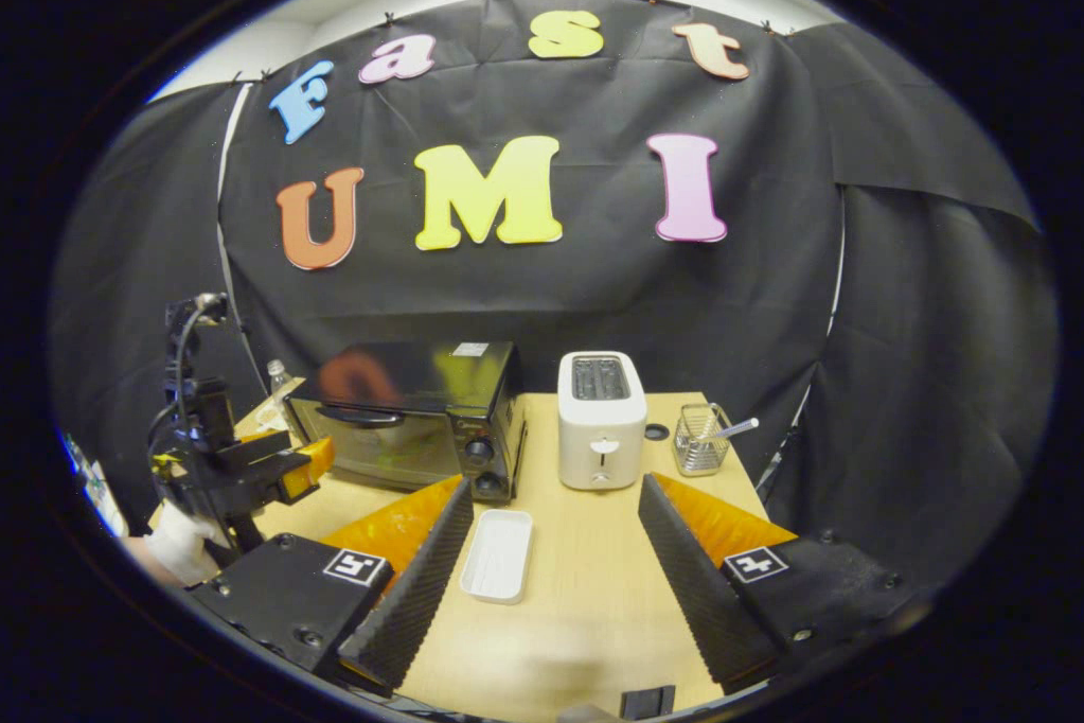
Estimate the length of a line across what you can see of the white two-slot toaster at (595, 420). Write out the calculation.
Real size: about 11.5 cm
Opposite edges: (558, 420), (645, 420)
Apparent size = 645 - 558 = 87 px
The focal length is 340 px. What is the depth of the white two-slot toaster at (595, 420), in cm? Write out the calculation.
Distance = focal length * real size / apparent size = 340 * 11.5 / 87 = 44.9 cm
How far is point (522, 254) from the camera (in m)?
0.766
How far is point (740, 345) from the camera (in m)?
0.771
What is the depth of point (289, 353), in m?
0.940
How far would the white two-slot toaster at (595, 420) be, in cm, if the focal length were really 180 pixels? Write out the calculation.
Distance = focal length * real size / apparent size = 180 * 11.5 / 87 = 23.8 cm
